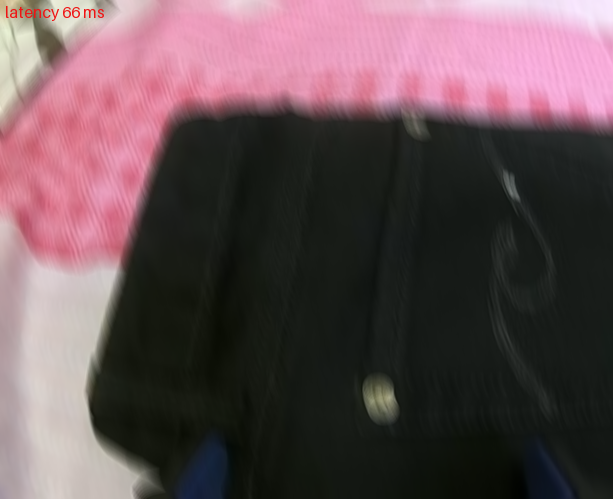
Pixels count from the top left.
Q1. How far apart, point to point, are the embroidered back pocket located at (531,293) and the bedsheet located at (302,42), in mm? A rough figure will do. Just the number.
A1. 266

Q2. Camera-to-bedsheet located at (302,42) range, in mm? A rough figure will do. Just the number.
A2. 319

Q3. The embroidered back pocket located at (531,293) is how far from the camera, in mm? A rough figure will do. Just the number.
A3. 140

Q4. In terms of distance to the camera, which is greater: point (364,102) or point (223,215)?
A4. point (364,102)

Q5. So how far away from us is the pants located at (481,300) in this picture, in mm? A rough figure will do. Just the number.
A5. 140

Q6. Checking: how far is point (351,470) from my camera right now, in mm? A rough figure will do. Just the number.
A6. 117

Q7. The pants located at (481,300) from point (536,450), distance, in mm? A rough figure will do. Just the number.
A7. 58

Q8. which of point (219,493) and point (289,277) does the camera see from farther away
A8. point (289,277)

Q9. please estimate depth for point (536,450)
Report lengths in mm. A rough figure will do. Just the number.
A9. 94

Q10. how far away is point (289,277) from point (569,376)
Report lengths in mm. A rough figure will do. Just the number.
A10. 101

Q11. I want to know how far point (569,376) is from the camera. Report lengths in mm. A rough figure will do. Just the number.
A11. 123

